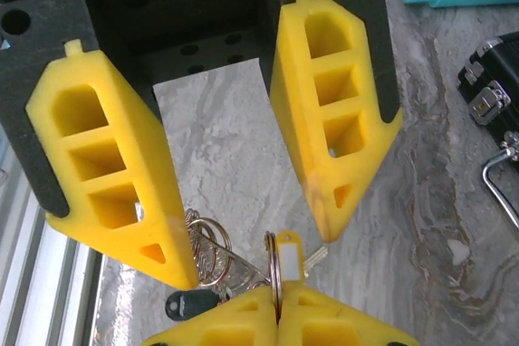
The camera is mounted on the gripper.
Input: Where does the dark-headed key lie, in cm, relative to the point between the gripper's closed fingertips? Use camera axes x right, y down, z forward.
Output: -6.2, 6.1, 16.4
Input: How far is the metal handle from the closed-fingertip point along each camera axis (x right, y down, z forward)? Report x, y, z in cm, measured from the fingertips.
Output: 21.0, 0.4, 21.0
